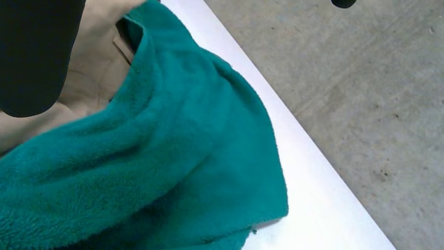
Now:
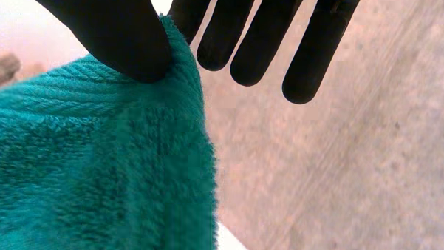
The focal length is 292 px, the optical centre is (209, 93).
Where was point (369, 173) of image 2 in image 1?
out of view
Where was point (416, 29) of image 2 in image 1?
out of view
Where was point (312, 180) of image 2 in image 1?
[374, 42]
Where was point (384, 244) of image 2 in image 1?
[431, 111]
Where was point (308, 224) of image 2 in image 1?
[354, 84]
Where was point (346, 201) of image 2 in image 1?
[405, 67]
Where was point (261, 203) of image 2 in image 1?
[308, 60]
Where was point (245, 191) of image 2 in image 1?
[294, 46]
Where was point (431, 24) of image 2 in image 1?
out of view
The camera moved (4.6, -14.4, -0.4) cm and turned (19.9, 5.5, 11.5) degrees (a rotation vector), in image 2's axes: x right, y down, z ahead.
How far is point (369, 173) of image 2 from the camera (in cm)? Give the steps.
Same point in image 1: out of view, so can't triangulate
Estimated depth: about 58.6 cm
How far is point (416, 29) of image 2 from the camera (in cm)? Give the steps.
Same point in image 1: out of view, so can't triangulate
Estimated depth: about 58.5 cm
